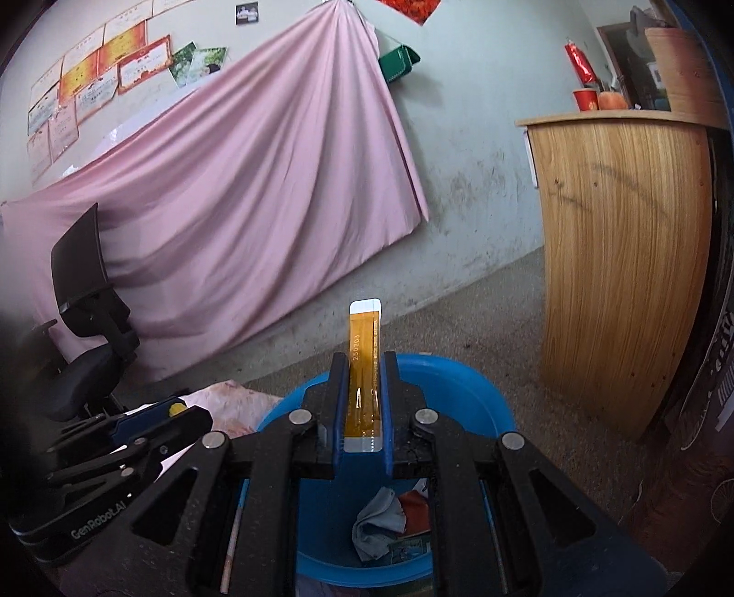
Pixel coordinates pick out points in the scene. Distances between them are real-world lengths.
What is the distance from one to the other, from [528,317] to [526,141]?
30.06 inches

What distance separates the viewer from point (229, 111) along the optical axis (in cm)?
79.1

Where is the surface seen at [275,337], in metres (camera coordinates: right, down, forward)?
(-0.371, 0.194, 1.164)

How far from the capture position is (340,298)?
1200 millimetres

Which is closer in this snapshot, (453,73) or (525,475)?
(525,475)

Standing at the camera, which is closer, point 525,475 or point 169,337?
point 525,475

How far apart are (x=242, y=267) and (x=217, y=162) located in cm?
41.1

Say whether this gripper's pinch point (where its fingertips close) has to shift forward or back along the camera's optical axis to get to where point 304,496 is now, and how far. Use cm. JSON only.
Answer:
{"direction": "forward", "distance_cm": 15.1}

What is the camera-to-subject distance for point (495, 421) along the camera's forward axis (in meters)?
0.214

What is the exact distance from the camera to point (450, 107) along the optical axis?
1.078 m

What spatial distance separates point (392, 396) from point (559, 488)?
0.063 metres

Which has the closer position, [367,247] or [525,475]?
[525,475]

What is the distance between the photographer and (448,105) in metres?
1.073

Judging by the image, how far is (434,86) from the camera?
1.024 meters

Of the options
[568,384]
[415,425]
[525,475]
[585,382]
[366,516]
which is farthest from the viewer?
[568,384]

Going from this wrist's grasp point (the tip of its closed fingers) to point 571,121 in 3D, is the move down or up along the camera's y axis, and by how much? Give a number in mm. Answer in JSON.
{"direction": "up", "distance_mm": 347}

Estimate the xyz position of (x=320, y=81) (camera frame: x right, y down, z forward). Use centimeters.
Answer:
(-15.8, -80.5, 84.9)

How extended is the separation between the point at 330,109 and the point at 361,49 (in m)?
0.329

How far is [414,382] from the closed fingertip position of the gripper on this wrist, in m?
0.220

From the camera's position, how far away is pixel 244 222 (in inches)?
36.93

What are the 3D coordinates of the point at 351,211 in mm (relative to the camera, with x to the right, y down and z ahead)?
(-38, -304, 1023)

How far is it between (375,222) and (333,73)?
63.7 centimetres

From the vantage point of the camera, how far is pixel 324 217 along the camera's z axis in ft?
3.300

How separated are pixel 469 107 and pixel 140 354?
1.894 meters

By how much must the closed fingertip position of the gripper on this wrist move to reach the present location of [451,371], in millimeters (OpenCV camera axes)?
(98, 50, 162)

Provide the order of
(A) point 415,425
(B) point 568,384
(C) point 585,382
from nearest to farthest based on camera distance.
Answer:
(A) point 415,425, (C) point 585,382, (B) point 568,384

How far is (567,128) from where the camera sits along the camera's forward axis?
1.147 ft
